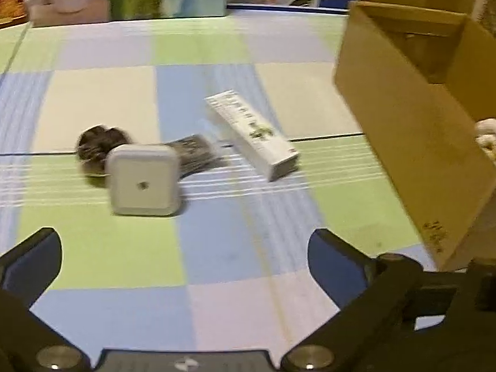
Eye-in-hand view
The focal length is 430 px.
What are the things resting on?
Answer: They are on a table covered with a pastel checked cloth.
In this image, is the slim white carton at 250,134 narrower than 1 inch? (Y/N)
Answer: N
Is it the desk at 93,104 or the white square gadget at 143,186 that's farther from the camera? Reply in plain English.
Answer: In terms of distance to the camera, between the desk at 93,104 and the white square gadget at 143,186 the larger belongs to the desk.
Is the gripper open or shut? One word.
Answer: Open
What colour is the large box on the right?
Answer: Brown
